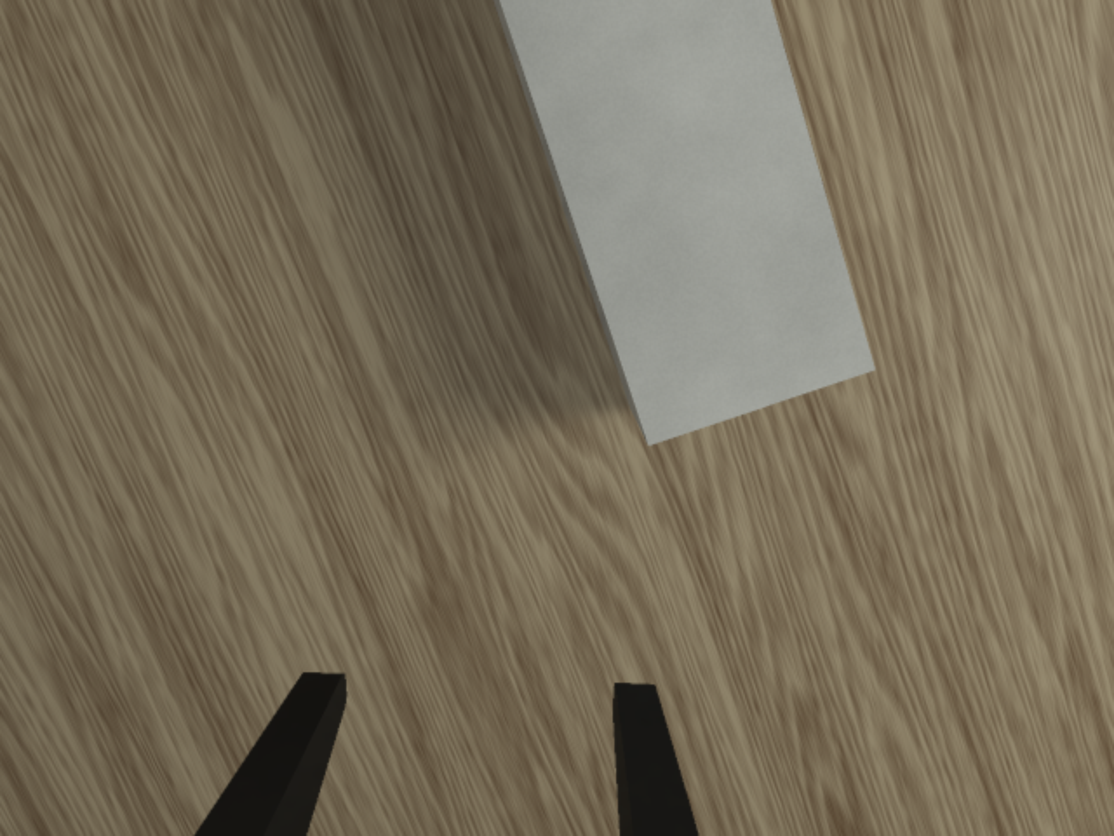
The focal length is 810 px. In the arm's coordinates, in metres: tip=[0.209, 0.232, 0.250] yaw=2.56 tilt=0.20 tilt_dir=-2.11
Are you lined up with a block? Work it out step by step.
Block: pixel (690, 202)
Where the gripper would land: (527, 464)
Gap right in the picture ≈ 0.042 m
Gap up in the picture ≈ 0.084 m
Picture right, in the arm's axes = (cos(yaw), sin(yaw)) = (cos(2.56), sin(2.56)) = (-0.836, 0.549)
Picture up, in the arm's axes = (-sin(yaw), cos(yaw)) = (-0.549, -0.836)
Move = gap right × picture right + gap up × picture up = 0.042 × (-0.836, 0.549) + 0.084 × (-0.549, -0.836) = (-0.081, -0.047) m
New position = tip + move = (0.209, 0.232) + (-0.081, -0.047) = (0.128, 0.185) m
Length of the move = √((-0.081)² + (-0.047)²) = 0.094 m
Lined up (within 0.02 m)? 0.094 ≥ 0.02, so no
